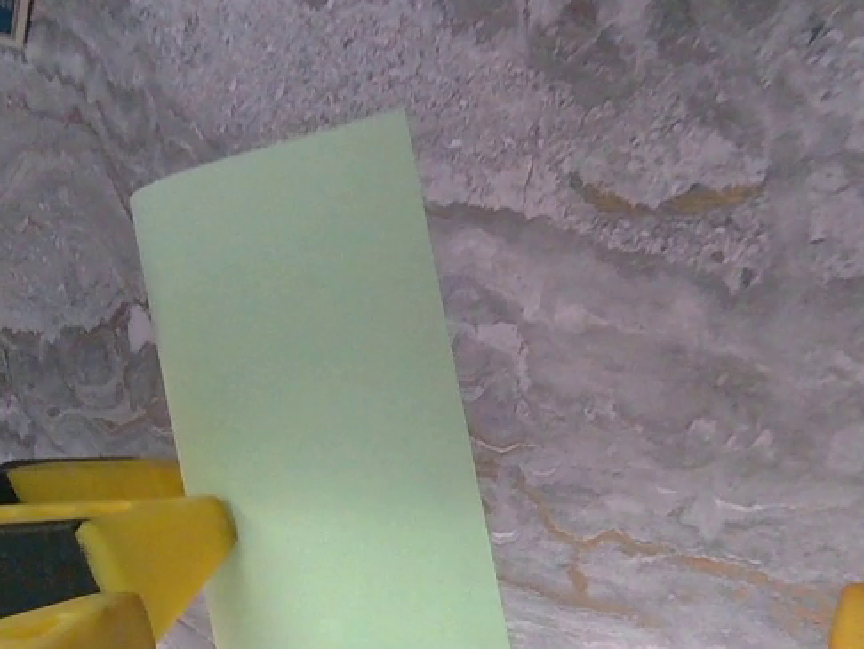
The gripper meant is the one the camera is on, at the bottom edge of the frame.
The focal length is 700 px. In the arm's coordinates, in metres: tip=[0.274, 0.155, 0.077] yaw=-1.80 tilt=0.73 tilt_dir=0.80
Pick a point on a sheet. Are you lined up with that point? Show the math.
Sheet: at (315, 466)
Spot straight below the gripper: (677, 507)
Offset right in the picture ≈ -0.093 m
Offset up in the picture ≈ 0.001 m
Picture right, in the arm's axes = (cos(yaw), sin(yaw)) = (cos(-1.80), sin(-1.80)) = (-0.227, -0.974)
Picture up, in the arm's axes = (-sin(yaw), cos(yaw)) = (0.974, -0.227)
Move = offset right × picture right + offset up × picture up = -0.093 × (-0.227, -0.974) + 0.001 × (0.974, -0.227) = (0.022, 0.090) m
Target = tip + move = (0.274, 0.155) + (0.022, 0.090) = (0.296, 0.245) m
Length of the move = √(0.022² + 0.090²) = 0.093 m
Lined up (within 0.02 m)? 0.093 ≥ 0.02, so no
